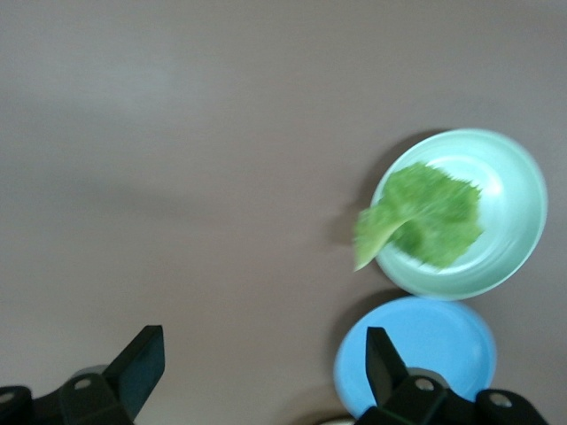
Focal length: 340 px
(1) Where along the depth axis is the spot at pixel column 248, row 287, counting from the camera? Use cm.
Solution: 43.8 cm.
(2) Camera-to-spot at pixel column 552, row 274 range? Use cm.
Solution: 42.8 cm.
(3) I want to know how far the lettuce @ column 425, row 218 is from the camera. Use cm.
Solution: 39.4 cm.
(4) How far from the camera would you say the spot at pixel column 530, row 293 is? Use cm.
Solution: 43.4 cm.
